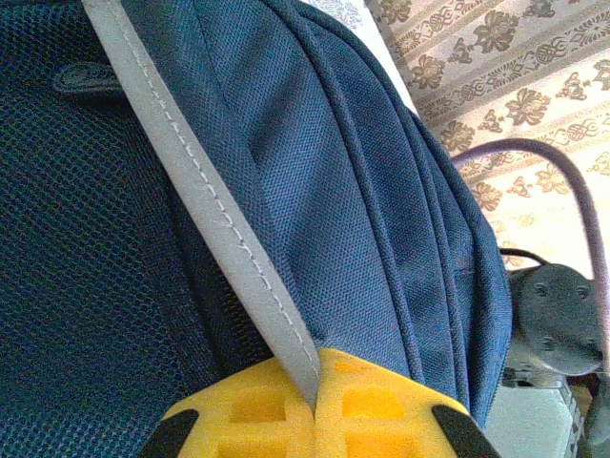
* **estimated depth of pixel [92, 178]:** 9.5 cm
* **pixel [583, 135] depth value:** 61.5 cm
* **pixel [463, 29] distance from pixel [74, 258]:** 74.7 cm
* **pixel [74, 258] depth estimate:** 9.4 cm
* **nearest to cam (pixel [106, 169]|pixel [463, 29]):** pixel [106, 169]
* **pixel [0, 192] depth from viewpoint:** 9.2 cm
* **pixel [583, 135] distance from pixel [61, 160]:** 75.2 cm
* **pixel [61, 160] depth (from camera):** 9.6 cm
